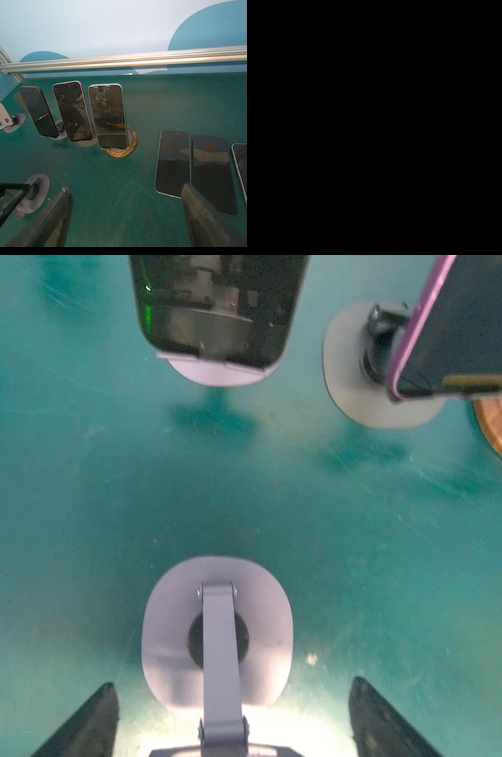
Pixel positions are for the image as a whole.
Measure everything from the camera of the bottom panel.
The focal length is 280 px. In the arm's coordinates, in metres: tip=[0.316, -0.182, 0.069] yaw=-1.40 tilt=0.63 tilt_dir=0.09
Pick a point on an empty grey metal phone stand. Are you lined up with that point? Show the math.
Empty grey metal phone stand: at (217, 603)
Where the gripper would land if lowered straight down: (224, 672)
Error right in the picture ≈ -0.003 m
Error up in the picture ≈ 0.026 m
Picture right, in the arm's axes = (cos(yaw), sin(yaw)) = (cos(-1.40), sin(-1.40)) = (0.170, -0.985)
Picture up, in the arm's axes = (-sin(yaw), cos(yaw)) = (0.985, 0.170)
Move = error right × picture right + error up × picture up = -0.003 × (0.170, -0.985) + 0.026 × (0.985, 0.170) = (0.025, 0.007) m
Target = tip + move = (0.316, -0.182) + (0.025, 0.007) = (0.341, -0.175) m
Length of the move = √(0.025² + 0.007²) = 0.026 m
Lined up (within 0.02 m)? 0.026 ≥ 0.02, so no
